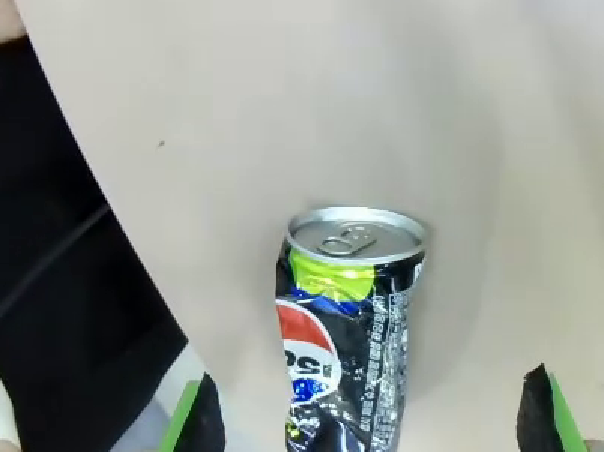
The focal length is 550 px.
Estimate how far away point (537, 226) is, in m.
0.200
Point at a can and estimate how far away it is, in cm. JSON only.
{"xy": [352, 260], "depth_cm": 17.3}
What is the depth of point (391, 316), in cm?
18.4
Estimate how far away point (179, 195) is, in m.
0.240
